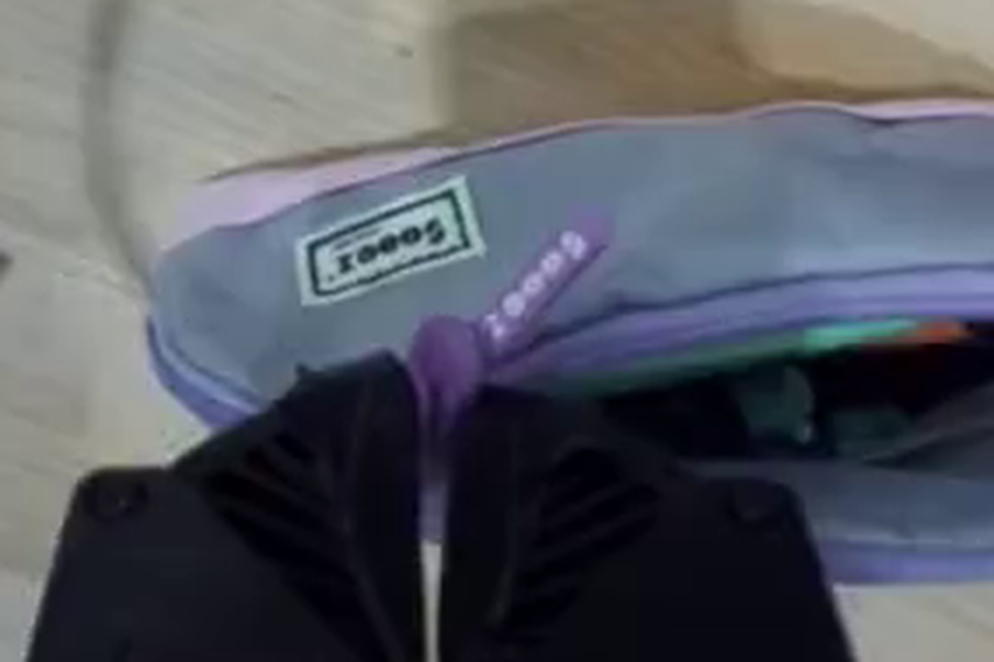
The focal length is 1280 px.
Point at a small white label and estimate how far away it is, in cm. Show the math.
Location: (418, 236)
Edge pixels: (297, 271), (474, 216)
Size in pixels = sqrt((474 - 297)^2 + (271 - 216)^2) = 185 px
Actual size ≈ 3.3 cm
Depth = focal length * actual size / size in pixels = 1280 * 3.3 / 185 = 22.8 cm
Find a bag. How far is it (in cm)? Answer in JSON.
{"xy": [869, 295], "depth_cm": 20.4}
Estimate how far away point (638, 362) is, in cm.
20.5
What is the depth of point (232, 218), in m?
0.312
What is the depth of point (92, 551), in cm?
15.3
